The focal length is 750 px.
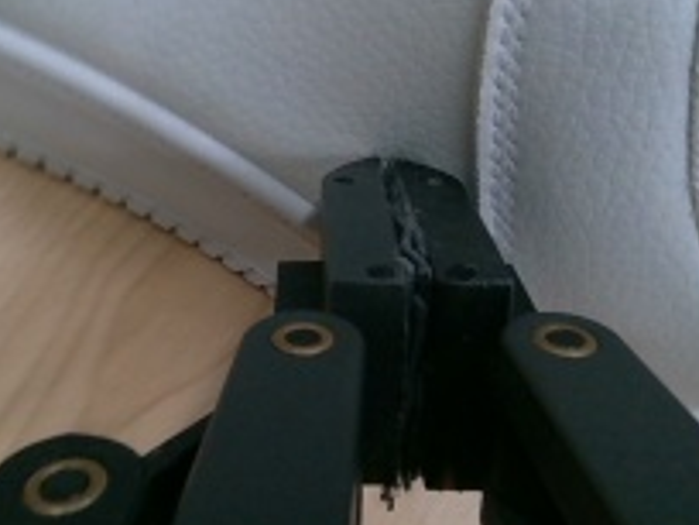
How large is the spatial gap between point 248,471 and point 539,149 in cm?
6.4

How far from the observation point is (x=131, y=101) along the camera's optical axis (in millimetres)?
115

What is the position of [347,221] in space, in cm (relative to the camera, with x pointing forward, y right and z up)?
(9.0, 0.0, 0.5)

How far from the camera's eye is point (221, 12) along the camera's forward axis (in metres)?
0.11

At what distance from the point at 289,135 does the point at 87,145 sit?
0.04 m

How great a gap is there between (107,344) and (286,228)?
0.04m

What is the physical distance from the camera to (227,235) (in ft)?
0.44

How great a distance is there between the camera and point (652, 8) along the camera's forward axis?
91 mm

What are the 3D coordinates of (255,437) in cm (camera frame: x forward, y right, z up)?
(6.1, -0.8, -1.4)

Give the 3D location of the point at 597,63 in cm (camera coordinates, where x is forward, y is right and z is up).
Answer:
(10.4, 3.5, 2.8)

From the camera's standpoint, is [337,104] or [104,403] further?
[104,403]

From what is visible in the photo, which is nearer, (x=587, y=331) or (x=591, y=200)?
(x=587, y=331)

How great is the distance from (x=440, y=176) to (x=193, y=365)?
2.27 inches

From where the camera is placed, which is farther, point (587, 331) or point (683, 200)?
point (683, 200)

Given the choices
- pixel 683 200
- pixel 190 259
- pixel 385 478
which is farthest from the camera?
pixel 190 259

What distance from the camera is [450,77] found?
0.343 ft

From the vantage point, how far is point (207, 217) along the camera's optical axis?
131 mm

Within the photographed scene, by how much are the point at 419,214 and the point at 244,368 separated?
35 mm

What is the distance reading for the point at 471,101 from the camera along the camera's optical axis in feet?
0.33

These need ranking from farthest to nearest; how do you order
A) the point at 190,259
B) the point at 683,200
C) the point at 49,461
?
the point at 190,259 → the point at 683,200 → the point at 49,461

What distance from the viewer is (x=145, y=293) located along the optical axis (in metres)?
0.13

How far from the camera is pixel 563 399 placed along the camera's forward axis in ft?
0.22
